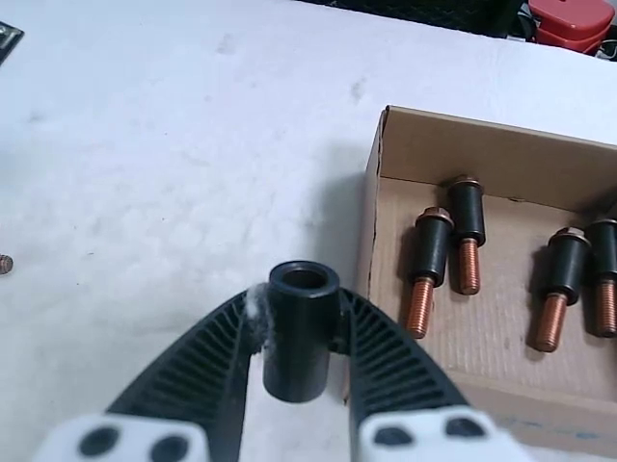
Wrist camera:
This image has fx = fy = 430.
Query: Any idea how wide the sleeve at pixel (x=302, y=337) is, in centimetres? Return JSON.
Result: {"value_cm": 2.0}
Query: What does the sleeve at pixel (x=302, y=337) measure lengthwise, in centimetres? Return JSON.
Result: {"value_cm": 4.1}
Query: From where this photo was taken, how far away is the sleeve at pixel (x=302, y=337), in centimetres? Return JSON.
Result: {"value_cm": 11.8}
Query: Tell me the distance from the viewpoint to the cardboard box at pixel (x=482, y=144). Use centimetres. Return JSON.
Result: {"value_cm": 23.9}
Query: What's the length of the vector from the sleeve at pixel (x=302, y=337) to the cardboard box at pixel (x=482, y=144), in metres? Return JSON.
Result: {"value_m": 0.172}
